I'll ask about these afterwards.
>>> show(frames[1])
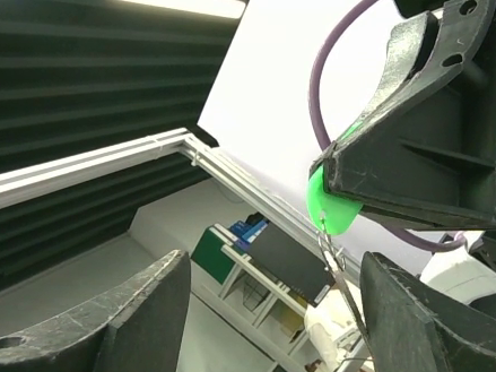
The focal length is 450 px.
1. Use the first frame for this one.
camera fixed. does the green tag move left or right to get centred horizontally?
Left.
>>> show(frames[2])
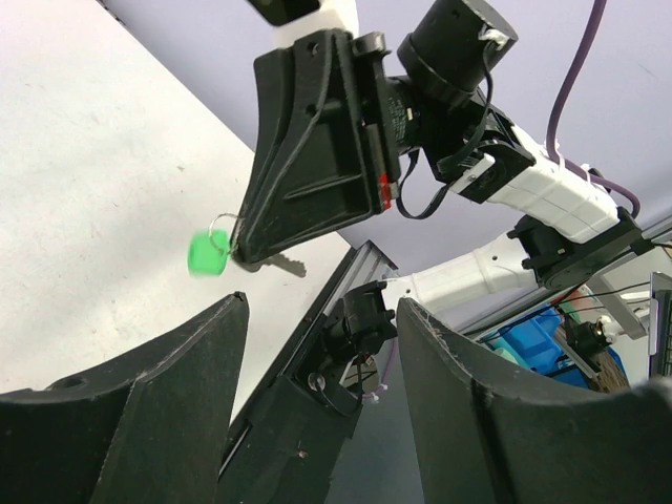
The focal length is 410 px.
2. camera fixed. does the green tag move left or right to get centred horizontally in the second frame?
Right.
